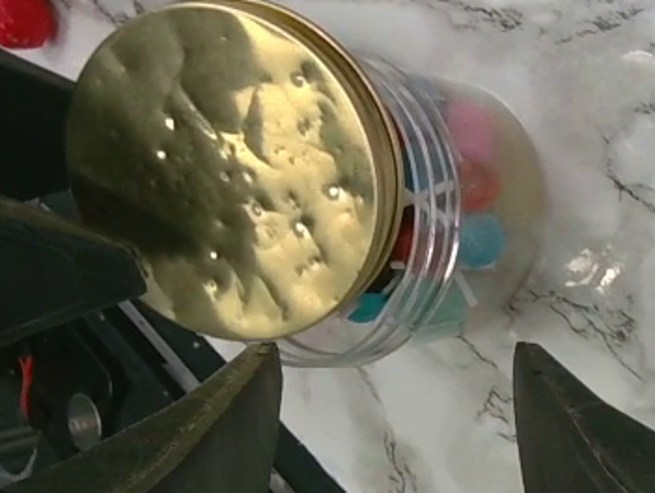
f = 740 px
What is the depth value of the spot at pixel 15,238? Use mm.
156
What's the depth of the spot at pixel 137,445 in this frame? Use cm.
9.5
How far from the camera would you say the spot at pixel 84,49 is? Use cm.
37.3
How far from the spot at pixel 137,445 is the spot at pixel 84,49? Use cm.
31.6
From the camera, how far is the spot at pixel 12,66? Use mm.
194
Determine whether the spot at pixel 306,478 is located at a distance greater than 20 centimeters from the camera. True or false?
true
